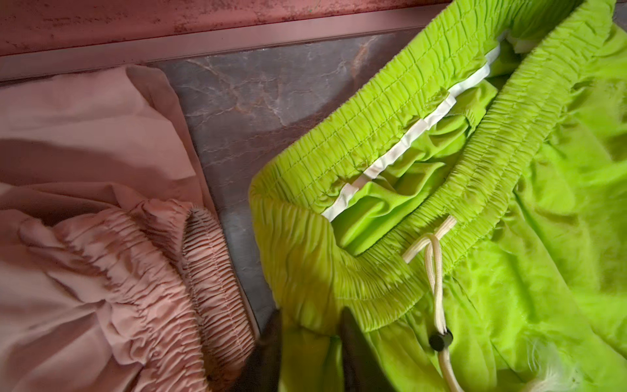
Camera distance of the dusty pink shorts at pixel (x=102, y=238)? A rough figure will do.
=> About 12 centimetres.
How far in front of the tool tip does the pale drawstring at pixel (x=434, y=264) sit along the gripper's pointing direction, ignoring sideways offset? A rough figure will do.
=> About 5 centimetres.
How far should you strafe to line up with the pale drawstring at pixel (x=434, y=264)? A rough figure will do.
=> Right by 9 centimetres.
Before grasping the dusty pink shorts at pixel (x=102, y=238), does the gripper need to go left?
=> Yes.
